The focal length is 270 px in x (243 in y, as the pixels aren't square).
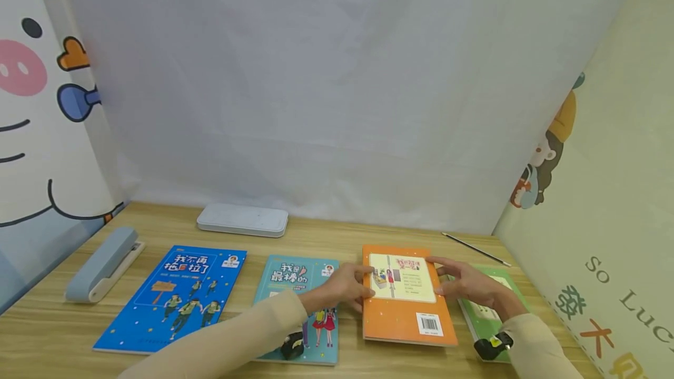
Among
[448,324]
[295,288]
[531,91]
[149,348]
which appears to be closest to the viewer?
[149,348]

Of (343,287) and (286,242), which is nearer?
(343,287)

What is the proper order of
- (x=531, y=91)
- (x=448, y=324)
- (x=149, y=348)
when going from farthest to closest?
(x=531, y=91) → (x=448, y=324) → (x=149, y=348)

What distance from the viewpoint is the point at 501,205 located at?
0.746 m

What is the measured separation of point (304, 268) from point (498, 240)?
0.568 metres

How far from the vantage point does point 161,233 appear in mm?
612

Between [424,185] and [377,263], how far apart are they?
0.905 feet

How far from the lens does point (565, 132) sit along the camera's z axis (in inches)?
23.77

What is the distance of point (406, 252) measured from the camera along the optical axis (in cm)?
61.2

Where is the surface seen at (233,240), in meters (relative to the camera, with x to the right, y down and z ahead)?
(-0.248, 0.127, 0.617)

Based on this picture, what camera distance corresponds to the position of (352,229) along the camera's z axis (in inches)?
28.41

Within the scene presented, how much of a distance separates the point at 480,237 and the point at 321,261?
1.586 ft

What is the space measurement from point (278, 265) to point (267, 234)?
0.371ft

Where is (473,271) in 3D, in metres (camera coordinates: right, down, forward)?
(0.251, 0.171, 0.510)

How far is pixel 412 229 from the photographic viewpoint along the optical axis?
2.499 ft

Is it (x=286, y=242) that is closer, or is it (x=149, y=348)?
(x=149, y=348)

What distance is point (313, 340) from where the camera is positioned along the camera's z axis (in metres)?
0.443

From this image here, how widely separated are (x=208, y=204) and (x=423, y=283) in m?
0.545

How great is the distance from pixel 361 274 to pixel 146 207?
566 mm

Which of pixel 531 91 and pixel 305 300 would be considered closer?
pixel 305 300

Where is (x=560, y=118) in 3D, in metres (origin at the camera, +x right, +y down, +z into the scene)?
(0.503, -0.182, 0.615)

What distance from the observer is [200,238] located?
610mm

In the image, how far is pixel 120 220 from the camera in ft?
2.103
